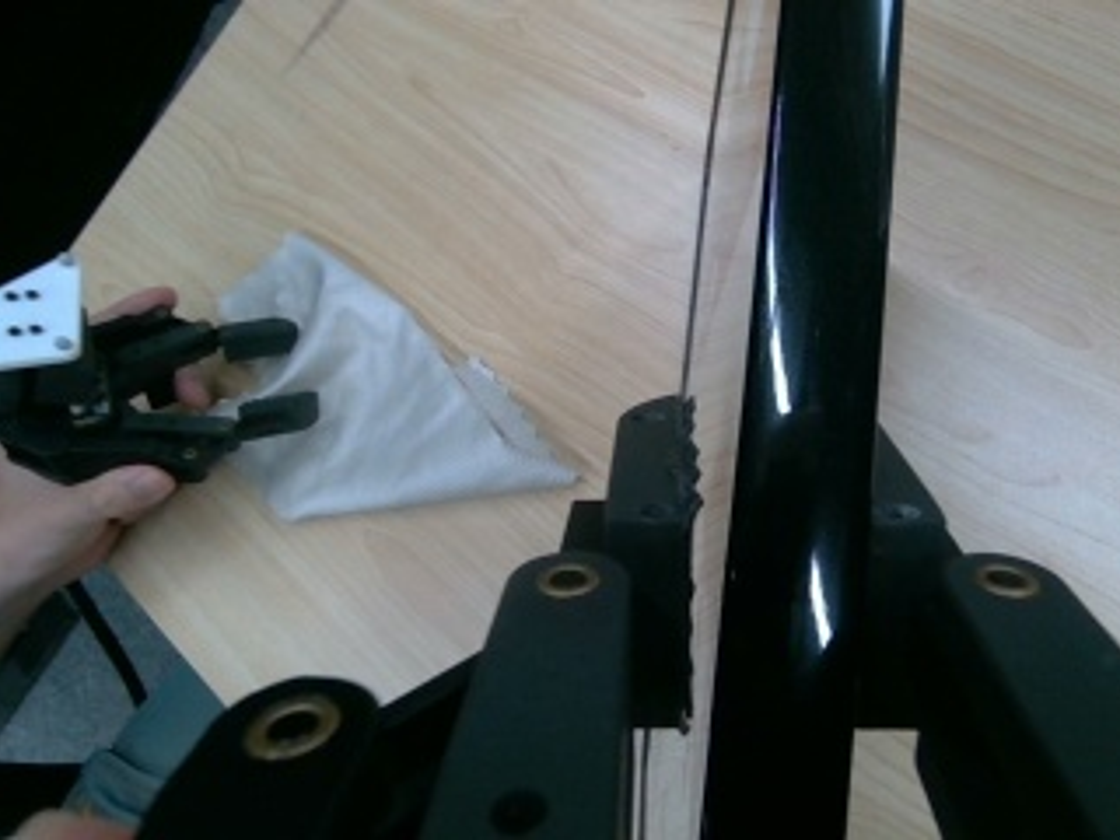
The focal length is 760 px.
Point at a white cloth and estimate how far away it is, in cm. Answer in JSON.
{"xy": [421, 435], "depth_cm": 41.7}
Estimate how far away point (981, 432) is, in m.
0.339
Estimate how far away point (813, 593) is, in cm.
7.5
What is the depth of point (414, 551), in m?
0.405
